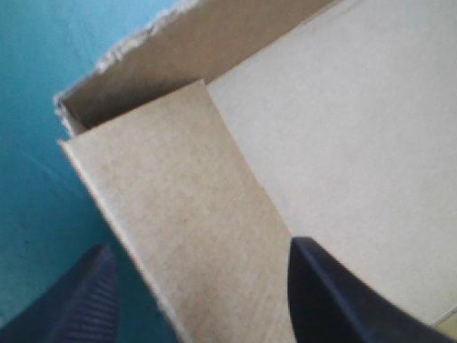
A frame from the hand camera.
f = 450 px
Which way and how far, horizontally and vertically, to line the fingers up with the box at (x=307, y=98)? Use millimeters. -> Right 59 millimeters, up 14 millimeters.
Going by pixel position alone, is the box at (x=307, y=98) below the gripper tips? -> No.
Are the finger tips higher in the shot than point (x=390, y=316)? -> Yes.
